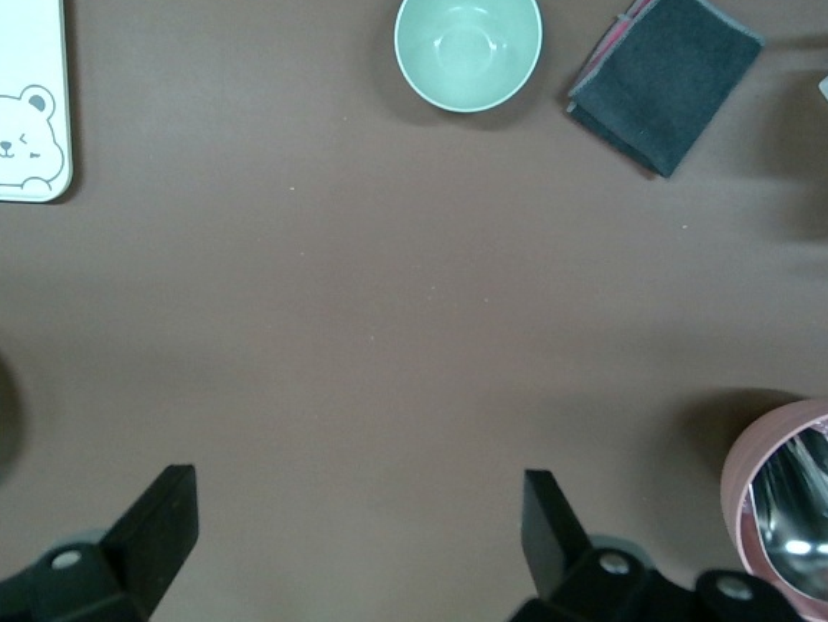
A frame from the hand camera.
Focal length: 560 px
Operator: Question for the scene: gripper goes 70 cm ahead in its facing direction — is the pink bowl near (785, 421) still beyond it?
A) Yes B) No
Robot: B
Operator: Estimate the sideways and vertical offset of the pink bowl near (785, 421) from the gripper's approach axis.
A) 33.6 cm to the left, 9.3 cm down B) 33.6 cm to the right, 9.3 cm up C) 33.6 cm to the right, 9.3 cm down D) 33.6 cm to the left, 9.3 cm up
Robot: C
